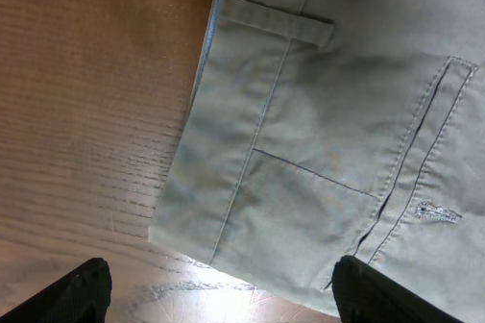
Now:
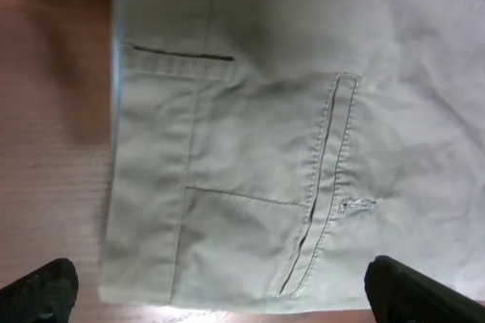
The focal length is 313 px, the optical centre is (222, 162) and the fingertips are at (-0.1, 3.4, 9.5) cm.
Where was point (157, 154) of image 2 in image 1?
[233, 109]
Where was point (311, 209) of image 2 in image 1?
[382, 203]
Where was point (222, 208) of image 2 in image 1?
[286, 178]
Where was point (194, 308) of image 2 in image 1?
[233, 275]
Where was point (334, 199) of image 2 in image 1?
[412, 200]
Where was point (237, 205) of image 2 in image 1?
[302, 179]
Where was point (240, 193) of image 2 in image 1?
[308, 168]
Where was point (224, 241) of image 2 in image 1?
[279, 213]
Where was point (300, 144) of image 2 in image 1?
[386, 129]
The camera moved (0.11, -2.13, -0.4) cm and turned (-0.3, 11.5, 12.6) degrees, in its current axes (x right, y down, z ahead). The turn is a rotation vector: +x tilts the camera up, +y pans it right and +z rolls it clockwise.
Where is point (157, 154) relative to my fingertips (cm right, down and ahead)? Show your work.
Same point in image 1: (233, 109)
Lens distortion: small
Without the rotation = (233, 109) rotated by (0.3, -11.5, -12.6) degrees = (158, 112)
Shift in y = 112 − 154 = -42 px
Pixels from centre = 112 − 162 = -50 px
Depth = (focal length × move down − pixels from centre × move ahead) / shift = (313 × (-2.13) − (-50) × (-0.4)) / (-42) = (-666.69 − 20) / (-42) = -686.69 / (-42) = 16.3 cm
Right of the camera = (x − centre x) × depth / focal length = (157 − 222) × 16.3 / 313 = -3.4 cm
Down from the camera = (y − centre y) × depth / focal length = (154 − 162) × 16.3 / 313 = -0.4 cm
Offset = (right, down, depth) − fingertips = (-3.4, -0.4, 16.3) − (-0.1, 3.4, 9.5) = (-3.3, -3.8, 6.8) cm
Between the fingers? no
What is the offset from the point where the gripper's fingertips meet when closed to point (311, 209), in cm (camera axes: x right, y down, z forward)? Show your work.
Same point in image 1: (382, 203)
Lens distortion: small
Without the rotation = (382, 203) rotated by (0.3, -11.5, -12.6) degrees = (314, 172)
Shift in y = 172 − 209 = -37 px
Pixels from centre = 172 − 162 = 10 px
Depth = (focal length × move down − pixels from centre × move ahead) / shift = (313 × (-2.13) − 10 × (-0.4)) / (-37) = (-666.69 − (-4)) / (-37) = -662.69 / (-37) = 17.9 cm
Right of the camera = (x − centre x) × depth / focal length = (311 − 222) × 17.9 / 313 = 5.1 cm
Down from the camera = (y − centre y) × depth / focal length = (209 − 162) × 17.9 / 313 = 2.7 cm
Offset = (right, down, depth) − fingertips = (5.1, 2.7, 17.9) − (-0.1, 3.4, 9.5) = (5.2, -0.7, 8.4) cm
Between the fingers? no
